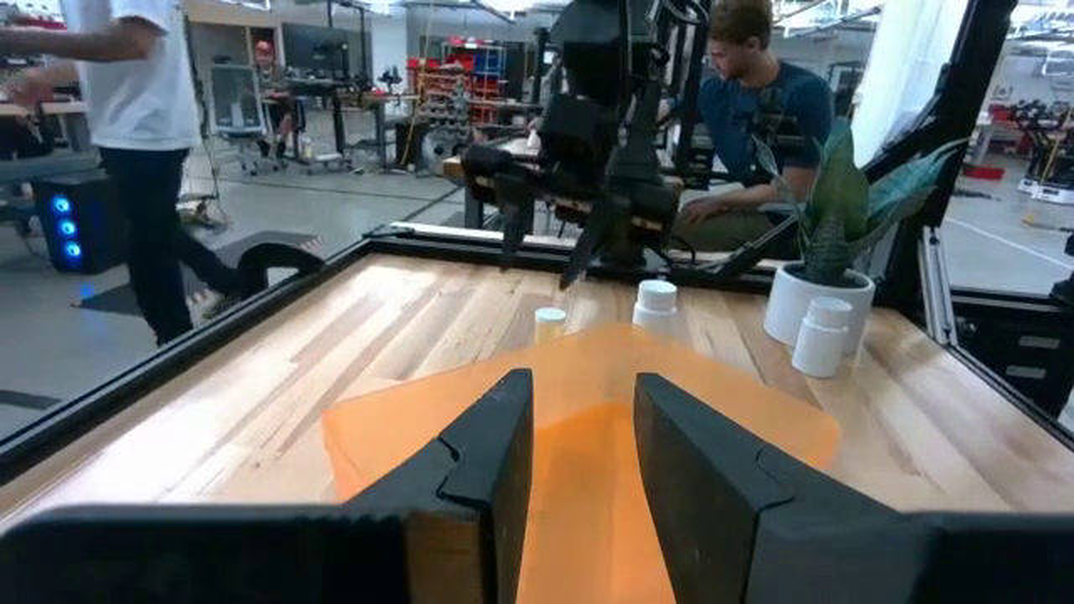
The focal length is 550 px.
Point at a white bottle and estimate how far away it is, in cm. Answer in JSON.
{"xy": [823, 333], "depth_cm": 51.6}
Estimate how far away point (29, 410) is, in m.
1.870
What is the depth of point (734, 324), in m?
0.635
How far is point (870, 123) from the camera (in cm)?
350.9
